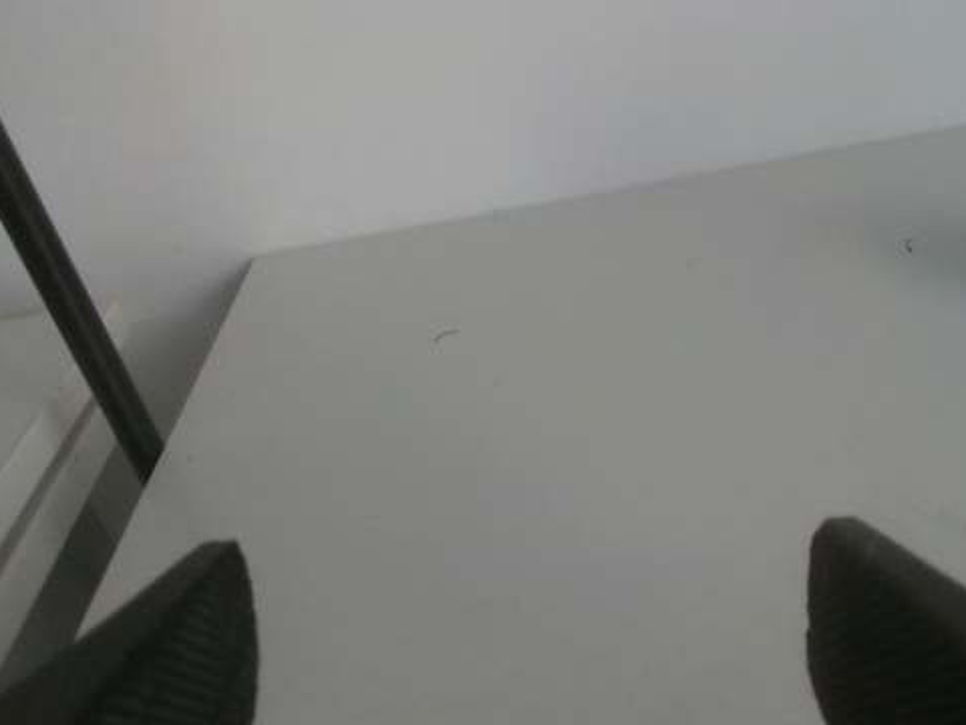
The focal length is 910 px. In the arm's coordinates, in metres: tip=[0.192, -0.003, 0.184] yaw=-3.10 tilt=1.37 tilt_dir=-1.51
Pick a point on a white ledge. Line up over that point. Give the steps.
White ledge: pixel (5, 512)
Spot straight below the gripper: below the image
Offset right in the image ≈ -0.292 m
Offset up in the image ≈ 0.276 m
Image right, in the arm's axes = (cos(yaw), sin(yaw)) = (cos(-3.10), sin(-3.10)) = (-0.999, -0.042)
Image up, in the arm's axes = (-sin(yaw), cos(yaw)) = (0.042, -0.999)
Move = offset right · image right + offset up · image up = -0.292 · (-0.999, -0.042) + 0.276 · (0.042, -0.999) = (0.303, -0.263) m
New position = tip + move = (0.192, -0.003) + (0.303, -0.263) = (0.495, -0.266) m
Distance to move = √(0.303² + (-0.263)²) = 0.401 m
Lined up to begin with (within 0.02 m)? 0.401 ≥ 0.02, so no
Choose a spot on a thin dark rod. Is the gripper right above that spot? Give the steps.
Thin dark rod: pixel (29, 240)
Spot straight below the gripper: below the image
Offset right in the image ≈ -0.226 m
Offset up in the image ≈ 0.295 m
Image right, in the arm's axes = (cos(yaw), sin(yaw)) = (cos(-3.10), sin(-3.10)) = (-0.999, -0.042)
Image up, in the arm's axes = (-sin(yaw), cos(yaw)) = (0.042, -0.999)
Move = offset right · image right + offset up · image up = -0.226 · (-0.999, -0.042) + 0.295 · (0.042, -0.999) = (0.238, -0.285) m
New position = tip + move = (0.192, -0.003) + (0.238, -0.285) = (0.430, -0.288) m
Distance to move = √(0.238² + (-0.285)²) = 0.371 m
Lined up (within 0.02 m)? 0.371 ≥ 0.02, so no
